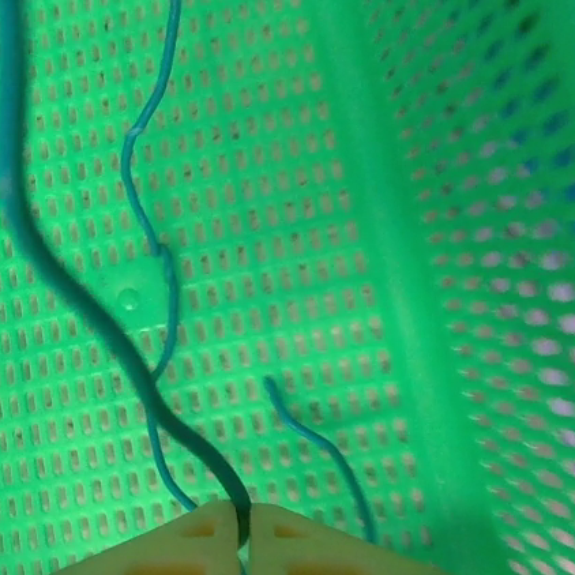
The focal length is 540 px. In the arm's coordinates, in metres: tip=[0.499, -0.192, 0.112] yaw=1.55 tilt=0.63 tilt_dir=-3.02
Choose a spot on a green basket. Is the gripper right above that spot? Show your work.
Green basket: at (406, 196)
Where the gripper would land: (272, 477)
Gap right in the picture ≈ 0.048 m
Gap up in the picture ≈ 0.092 m
Picture right, in the arm's axes = (cos(yaw), sin(yaw)) = (cos(1.55), sin(1.55)) = (0.021, 1.000)
Picture up, in the arm's axes = (-sin(yaw), cos(yaw)) = (-1.000, 0.021)
Move = gap right · picture right + gap up · picture up = 0.048 · (0.021, 1.000) + 0.092 · (-1.000, 0.021) = (-0.091, 0.050) m
New position = tip + move = (0.499, -0.192) + (-0.091, 0.050) = (0.408, -0.142) m
Length of the move = √((-0.091)² + 0.050²) = 0.104 m
Lined up (within 0.02 m)? 0.104 ≥ 0.02, so no
